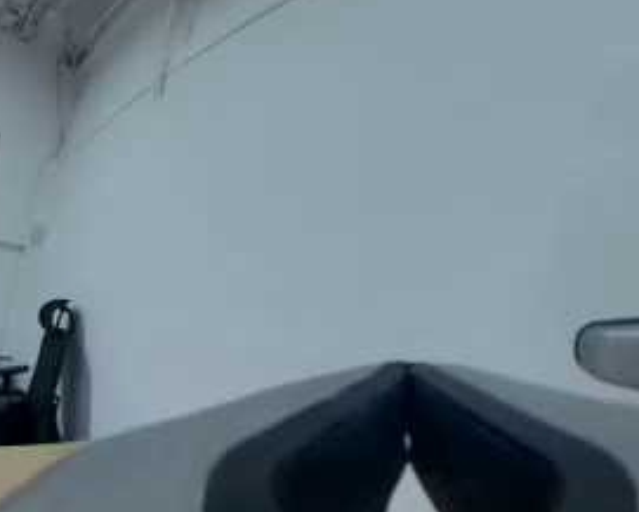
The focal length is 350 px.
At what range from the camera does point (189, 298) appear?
1.03m

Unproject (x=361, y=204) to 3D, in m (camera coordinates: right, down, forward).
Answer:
(0.084, -0.103, 0.705)

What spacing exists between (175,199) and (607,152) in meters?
1.18

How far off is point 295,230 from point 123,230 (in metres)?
0.94

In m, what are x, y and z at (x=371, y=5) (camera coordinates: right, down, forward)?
(0.112, -0.632, 0.758)

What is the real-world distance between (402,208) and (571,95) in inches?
14.58

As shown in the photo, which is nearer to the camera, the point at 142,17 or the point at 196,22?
the point at 196,22

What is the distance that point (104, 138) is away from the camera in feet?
5.79

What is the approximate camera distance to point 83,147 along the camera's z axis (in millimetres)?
2000

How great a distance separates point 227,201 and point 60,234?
1.65 metres

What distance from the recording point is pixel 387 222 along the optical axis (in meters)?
0.66

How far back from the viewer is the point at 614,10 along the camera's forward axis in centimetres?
40.5

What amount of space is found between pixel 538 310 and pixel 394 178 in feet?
1.16

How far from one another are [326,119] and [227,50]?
0.63 m

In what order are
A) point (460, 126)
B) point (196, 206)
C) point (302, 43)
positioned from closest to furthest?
point (460, 126)
point (302, 43)
point (196, 206)

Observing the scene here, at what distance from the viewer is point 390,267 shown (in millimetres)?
652

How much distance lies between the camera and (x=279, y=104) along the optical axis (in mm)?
911

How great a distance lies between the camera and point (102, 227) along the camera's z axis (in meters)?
1.55

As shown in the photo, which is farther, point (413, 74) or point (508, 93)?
point (413, 74)

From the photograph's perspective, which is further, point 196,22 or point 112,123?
point 112,123

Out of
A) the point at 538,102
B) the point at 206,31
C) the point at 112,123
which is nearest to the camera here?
the point at 538,102

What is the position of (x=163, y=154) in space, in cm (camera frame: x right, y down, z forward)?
(-59.1, -36.0, 127.9)

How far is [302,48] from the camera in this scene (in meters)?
0.89
